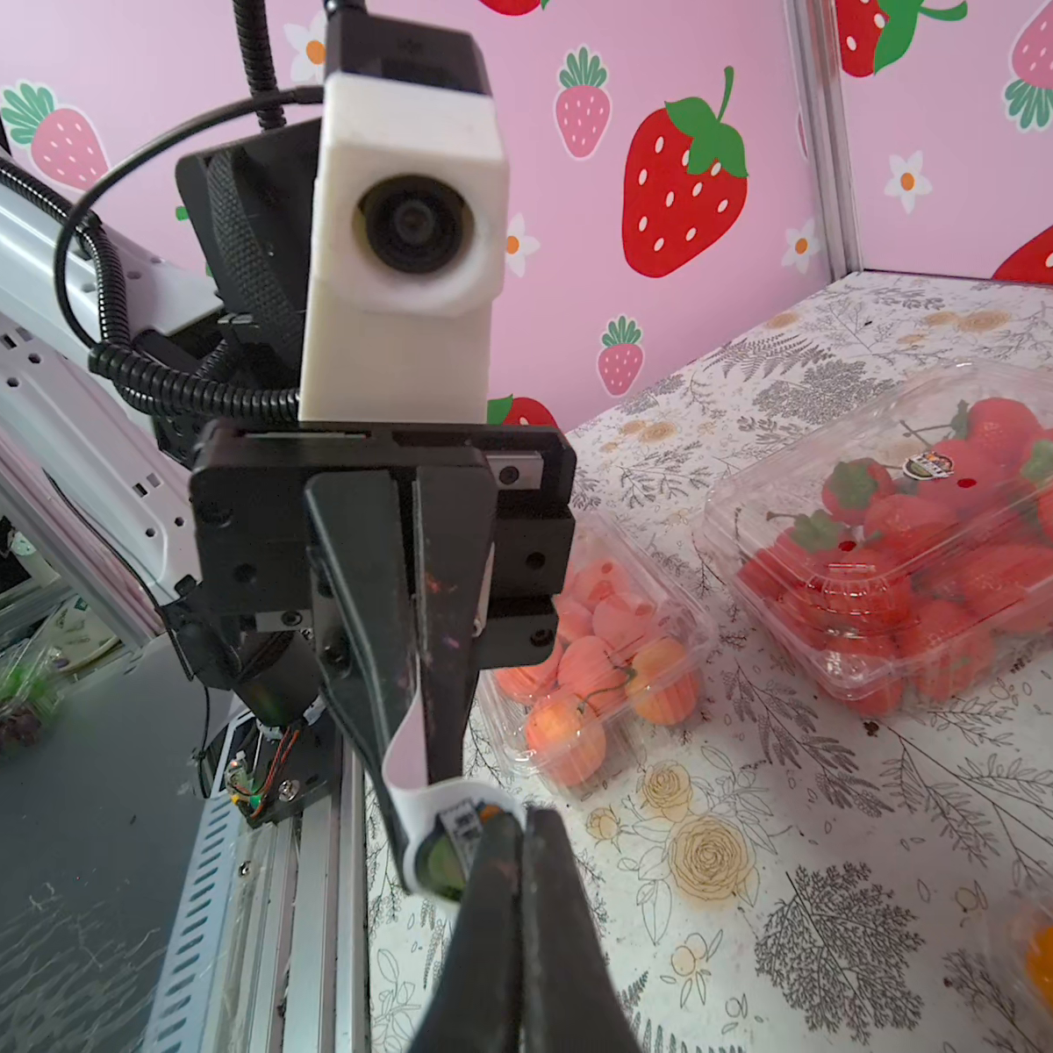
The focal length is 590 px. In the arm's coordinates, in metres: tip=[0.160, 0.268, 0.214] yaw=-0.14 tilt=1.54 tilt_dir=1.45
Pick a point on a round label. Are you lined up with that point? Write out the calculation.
Round label: at (930, 467)
Where the gripper would land, going straight down: below the picture
Offset right in the picture ~ 0.182 m
Offset up in the picture ~ 0.221 m
Picture right, in the arm's axes = (cos(yaw), sin(yaw)) = (cos(-0.14), sin(-0.14)) = (0.990, -0.140)
Picture up, in the arm's axes = (-sin(yaw), cos(yaw)) = (0.140, 0.990)
Move = offset right * picture right + offset up * picture up = 0.182 * (0.990, -0.140) + 0.221 * (0.140, 0.990) = (0.211, 0.193) m
Goal = tip + move = (0.160, 0.268) + (0.211, 0.193) = (0.371, 0.461) m
Length of the move = sqrt(0.211**2 + 0.193**2) = 0.286 m
Lined up (within 0.02 m)? 0.286 >= 0.02, so no
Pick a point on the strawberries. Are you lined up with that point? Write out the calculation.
Strawberries: at (965, 537)
Where the gripper would land, going straight down: below the picture
Offset right in the picture ~ 0.180 m
Offset up in the picture ~ 0.191 m
Picture right, in the arm's axes = (cos(yaw), sin(yaw)) = (cos(-0.14), sin(-0.14)) = (0.990, -0.140)
Picture up, in the arm's axes = (-sin(yaw), cos(yaw)) = (0.140, 0.990)
Move = offset right * picture right + offset up * picture up = 0.180 * (0.990, -0.140) + 0.191 * (0.140, 0.990) = (0.205, 0.164) m
Goal = tip + move = (0.160, 0.268) + (0.205, 0.164) = (0.365, 0.432) m
Length of the move = sqrt(0.205**2 + 0.164**2) = 0.263 m
Lined up (within 0.02 m)? 0.263 >= 0.02, so no
